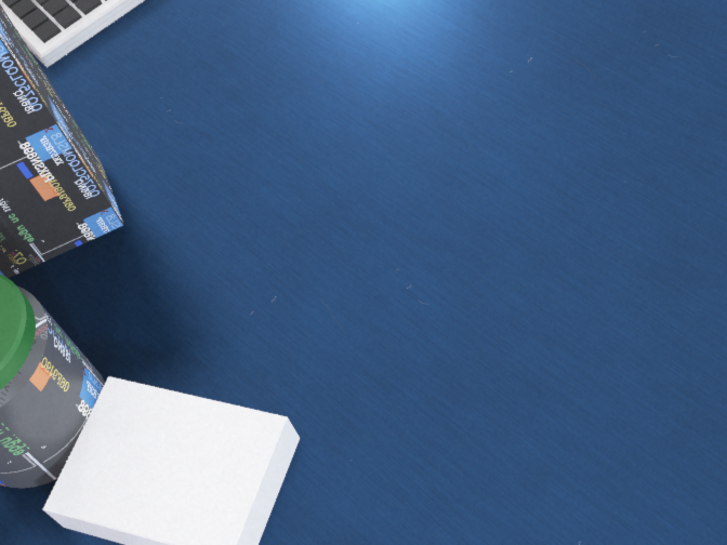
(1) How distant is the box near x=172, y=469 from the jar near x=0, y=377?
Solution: 4.1 inches
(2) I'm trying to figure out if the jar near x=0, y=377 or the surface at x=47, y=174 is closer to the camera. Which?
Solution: The jar near x=0, y=377 is nearer.
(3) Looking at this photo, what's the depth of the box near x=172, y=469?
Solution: I'd estimate 24.9 inches.
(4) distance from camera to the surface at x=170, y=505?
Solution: I'd estimate 24.5 inches.
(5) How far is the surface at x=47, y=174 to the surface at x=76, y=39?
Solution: Around 7.9 inches, point to point.
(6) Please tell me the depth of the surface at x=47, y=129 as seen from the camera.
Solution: Somewhere near 27.2 inches.
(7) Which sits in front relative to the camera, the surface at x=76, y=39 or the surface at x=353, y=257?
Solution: It looks like the surface at x=353, y=257 is nearer.
